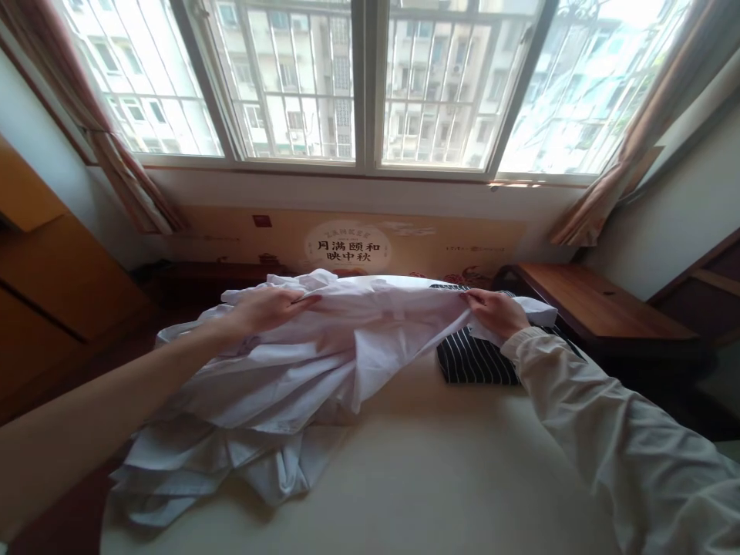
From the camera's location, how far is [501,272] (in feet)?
4.829

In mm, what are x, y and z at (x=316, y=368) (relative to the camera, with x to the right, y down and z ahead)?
(-82, 187, 385)

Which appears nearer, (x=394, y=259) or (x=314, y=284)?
(x=314, y=284)

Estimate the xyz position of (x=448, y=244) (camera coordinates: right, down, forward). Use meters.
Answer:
(0.498, -0.276, 1.506)

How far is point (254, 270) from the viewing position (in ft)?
5.656

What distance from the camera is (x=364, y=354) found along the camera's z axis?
381 millimetres

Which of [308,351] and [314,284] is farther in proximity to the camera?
[314,284]

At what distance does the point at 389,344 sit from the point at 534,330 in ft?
0.748

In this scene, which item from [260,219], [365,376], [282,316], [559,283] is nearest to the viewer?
[365,376]

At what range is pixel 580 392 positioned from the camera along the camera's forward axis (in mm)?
281

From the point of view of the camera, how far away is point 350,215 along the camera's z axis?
1432mm

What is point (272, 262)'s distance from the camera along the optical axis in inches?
65.84

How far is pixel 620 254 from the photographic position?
4.019 feet

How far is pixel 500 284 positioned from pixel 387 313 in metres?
1.376

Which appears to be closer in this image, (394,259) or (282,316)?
(282,316)

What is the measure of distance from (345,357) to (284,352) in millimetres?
96

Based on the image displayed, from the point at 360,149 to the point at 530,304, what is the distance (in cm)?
120.8

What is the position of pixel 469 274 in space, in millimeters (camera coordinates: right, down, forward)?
(700, -23, 1676)

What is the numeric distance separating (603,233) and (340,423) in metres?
1.760

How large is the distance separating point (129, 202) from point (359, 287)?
1.561 metres

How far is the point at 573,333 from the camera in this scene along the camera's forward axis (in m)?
0.881

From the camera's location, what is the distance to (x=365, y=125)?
1.148 meters

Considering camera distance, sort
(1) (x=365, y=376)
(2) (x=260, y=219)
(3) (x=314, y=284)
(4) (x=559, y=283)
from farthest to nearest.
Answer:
(2) (x=260, y=219)
(4) (x=559, y=283)
(3) (x=314, y=284)
(1) (x=365, y=376)
